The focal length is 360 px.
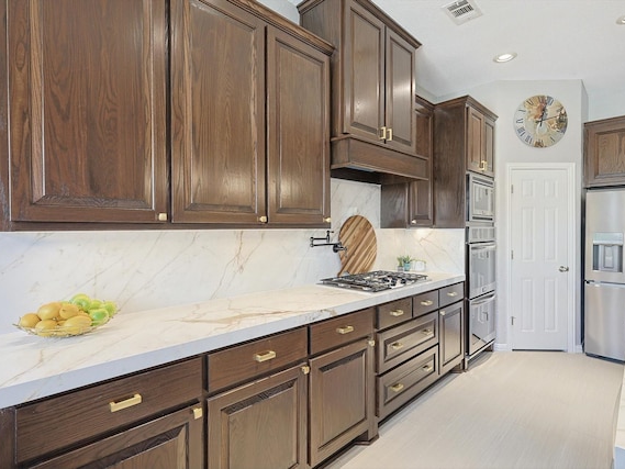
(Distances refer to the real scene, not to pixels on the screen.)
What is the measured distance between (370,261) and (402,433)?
1.39m

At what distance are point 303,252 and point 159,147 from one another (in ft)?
4.52

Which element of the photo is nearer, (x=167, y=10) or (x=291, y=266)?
(x=167, y=10)

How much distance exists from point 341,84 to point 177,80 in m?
1.09

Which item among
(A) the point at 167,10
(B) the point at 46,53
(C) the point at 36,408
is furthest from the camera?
(A) the point at 167,10

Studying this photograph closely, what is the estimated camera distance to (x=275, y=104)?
199 centimetres

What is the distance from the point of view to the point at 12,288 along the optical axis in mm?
1465

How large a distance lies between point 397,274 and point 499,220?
1.68 m

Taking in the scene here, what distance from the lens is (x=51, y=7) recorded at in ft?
4.11

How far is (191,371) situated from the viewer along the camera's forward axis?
135 centimetres

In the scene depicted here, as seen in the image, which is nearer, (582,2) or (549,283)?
(582,2)

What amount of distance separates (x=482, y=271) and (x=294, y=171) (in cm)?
254

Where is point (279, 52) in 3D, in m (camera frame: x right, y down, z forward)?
(-0.19, -1.02, 2.02)

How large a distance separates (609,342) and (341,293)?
3.23 m

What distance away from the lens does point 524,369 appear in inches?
137

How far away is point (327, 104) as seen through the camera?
2.27 metres

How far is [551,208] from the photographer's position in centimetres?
398

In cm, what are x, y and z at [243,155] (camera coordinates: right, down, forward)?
(-36, -41, 184)

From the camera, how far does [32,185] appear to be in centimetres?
122

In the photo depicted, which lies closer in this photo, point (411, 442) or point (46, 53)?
point (46, 53)

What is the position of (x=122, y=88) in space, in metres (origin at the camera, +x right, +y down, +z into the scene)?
(-0.76, -0.58, 1.42)

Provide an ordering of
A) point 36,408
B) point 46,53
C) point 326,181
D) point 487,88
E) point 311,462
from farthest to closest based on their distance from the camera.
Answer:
point 487,88, point 326,181, point 311,462, point 46,53, point 36,408

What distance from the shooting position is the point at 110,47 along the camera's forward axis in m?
1.40
